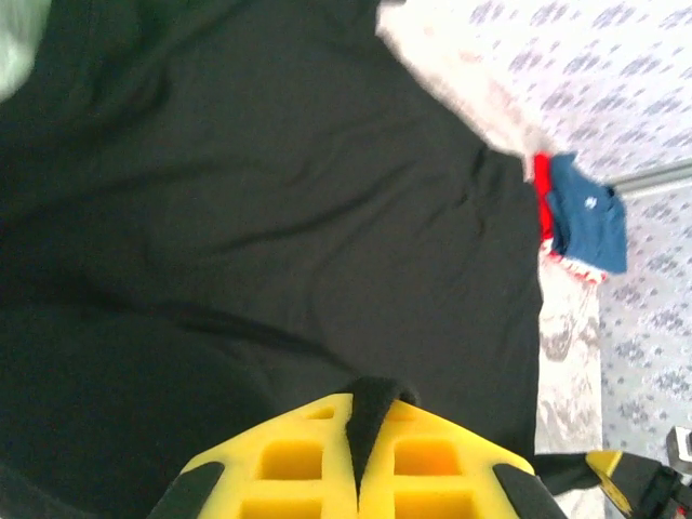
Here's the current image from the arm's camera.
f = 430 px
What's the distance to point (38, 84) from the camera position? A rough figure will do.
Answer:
26 cm
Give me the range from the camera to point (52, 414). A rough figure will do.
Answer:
23 cm
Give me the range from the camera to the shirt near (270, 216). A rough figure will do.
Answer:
36 cm
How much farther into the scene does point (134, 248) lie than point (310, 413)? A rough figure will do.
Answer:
20 cm
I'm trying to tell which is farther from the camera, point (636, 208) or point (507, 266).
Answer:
Point (636, 208)
